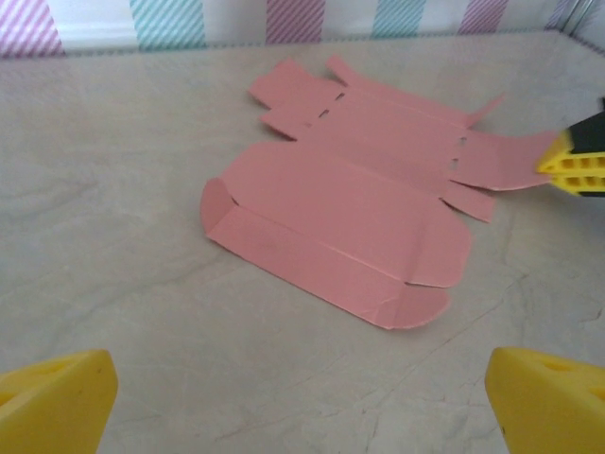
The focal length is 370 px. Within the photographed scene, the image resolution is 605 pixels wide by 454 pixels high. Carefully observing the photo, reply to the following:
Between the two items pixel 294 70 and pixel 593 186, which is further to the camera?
pixel 294 70

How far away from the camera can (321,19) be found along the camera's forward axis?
54.2cm

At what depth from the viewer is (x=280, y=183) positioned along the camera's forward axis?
0.328 meters

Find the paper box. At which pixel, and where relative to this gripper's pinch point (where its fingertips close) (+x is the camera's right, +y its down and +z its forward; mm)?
[350, 218], offset (43, -44, 216)

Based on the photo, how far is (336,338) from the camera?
237mm

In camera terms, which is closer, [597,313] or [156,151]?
[597,313]

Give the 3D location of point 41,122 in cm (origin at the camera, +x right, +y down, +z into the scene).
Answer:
(-24.6, -10.2, 35.3)

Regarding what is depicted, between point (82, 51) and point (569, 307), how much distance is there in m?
0.580

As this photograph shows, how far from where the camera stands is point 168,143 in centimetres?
35.0

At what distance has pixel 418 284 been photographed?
0.271 metres

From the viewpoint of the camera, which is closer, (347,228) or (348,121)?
(347,228)

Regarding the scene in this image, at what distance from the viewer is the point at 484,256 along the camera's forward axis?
0.295m

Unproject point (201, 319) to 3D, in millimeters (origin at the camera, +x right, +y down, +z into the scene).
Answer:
(-61, 58, 237)

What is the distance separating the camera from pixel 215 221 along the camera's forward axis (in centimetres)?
28.6

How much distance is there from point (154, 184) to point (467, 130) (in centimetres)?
33.5

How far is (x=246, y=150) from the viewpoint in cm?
35.4

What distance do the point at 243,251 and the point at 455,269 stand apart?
0.531ft

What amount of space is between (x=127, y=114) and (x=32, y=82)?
0.404 ft
